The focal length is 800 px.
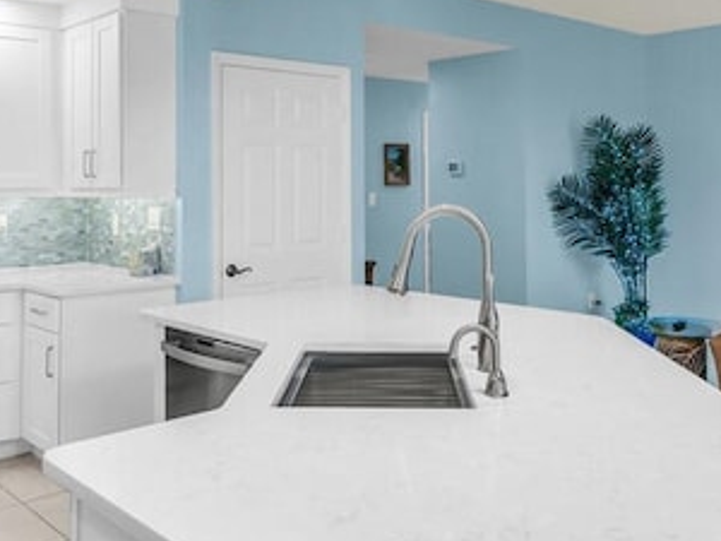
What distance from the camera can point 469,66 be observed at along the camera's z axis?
639 centimetres

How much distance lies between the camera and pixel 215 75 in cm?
417

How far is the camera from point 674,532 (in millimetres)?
1125

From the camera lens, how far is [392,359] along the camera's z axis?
2283mm

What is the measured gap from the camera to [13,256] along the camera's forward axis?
4.62 m

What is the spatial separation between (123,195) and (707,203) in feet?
16.5

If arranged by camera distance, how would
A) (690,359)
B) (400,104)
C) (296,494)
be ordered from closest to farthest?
1. (296,494)
2. (690,359)
3. (400,104)

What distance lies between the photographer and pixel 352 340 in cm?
233

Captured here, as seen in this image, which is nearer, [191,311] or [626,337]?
[626,337]

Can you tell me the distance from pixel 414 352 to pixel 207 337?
79cm

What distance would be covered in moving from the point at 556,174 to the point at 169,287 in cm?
348

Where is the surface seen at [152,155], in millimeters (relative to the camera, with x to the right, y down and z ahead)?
(-1061, -595, 4027)

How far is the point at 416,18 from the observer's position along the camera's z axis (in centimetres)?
517

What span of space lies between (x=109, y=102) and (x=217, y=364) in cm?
195

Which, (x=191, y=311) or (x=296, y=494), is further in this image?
(x=191, y=311)

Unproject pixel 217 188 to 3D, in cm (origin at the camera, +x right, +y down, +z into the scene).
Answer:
(-76, -44, 423)

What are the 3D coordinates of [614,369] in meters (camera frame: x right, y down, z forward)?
(0.63, 0.24, 2.03)

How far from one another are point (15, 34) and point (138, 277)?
148 cm

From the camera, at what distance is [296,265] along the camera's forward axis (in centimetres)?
459

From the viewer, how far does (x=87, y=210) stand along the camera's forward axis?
193 inches

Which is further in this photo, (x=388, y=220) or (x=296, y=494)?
(x=388, y=220)

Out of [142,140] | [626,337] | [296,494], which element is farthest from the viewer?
[142,140]

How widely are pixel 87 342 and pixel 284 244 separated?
1192 millimetres
